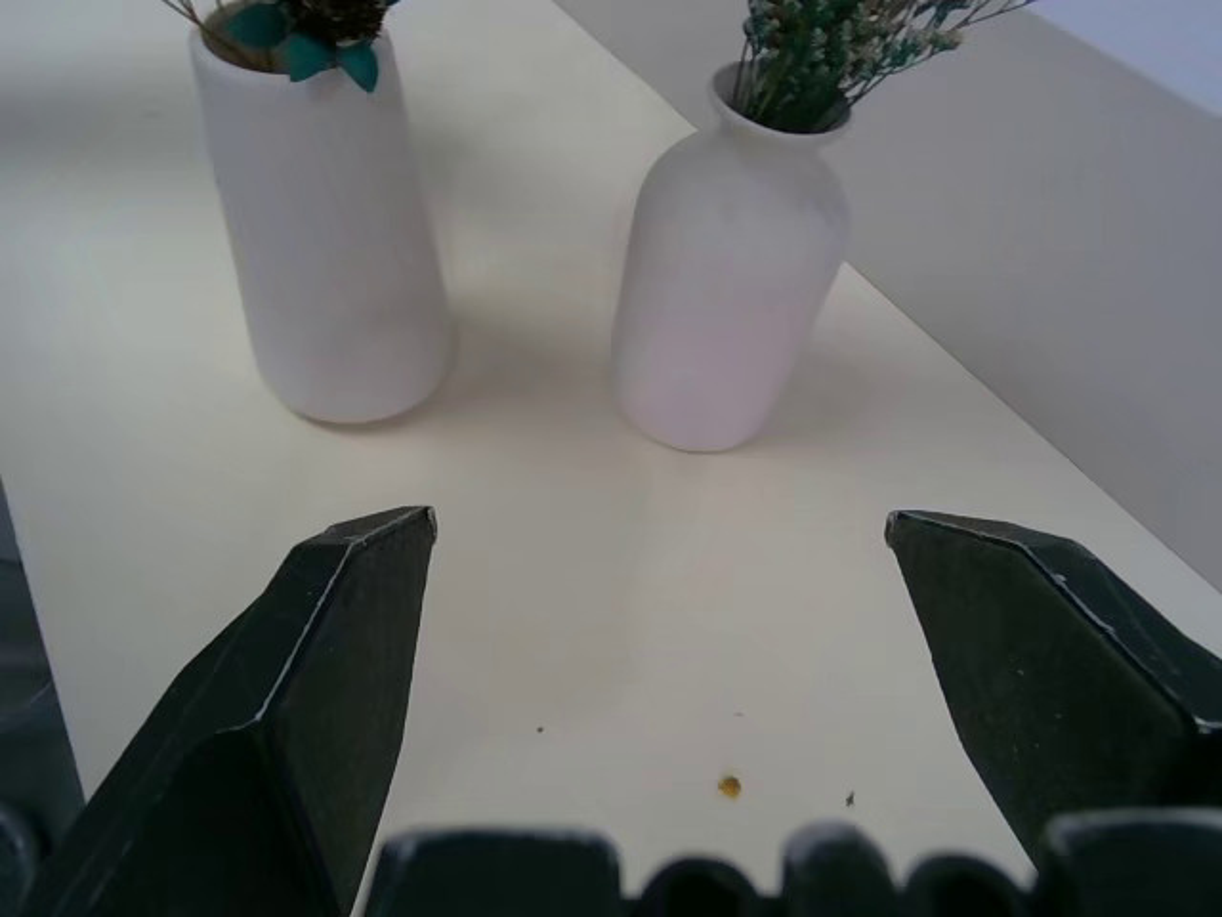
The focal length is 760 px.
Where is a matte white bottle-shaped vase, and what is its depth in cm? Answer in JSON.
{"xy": [739, 228], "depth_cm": 24.7}
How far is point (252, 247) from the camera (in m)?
0.249
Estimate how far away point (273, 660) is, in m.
0.062
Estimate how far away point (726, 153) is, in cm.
24.0
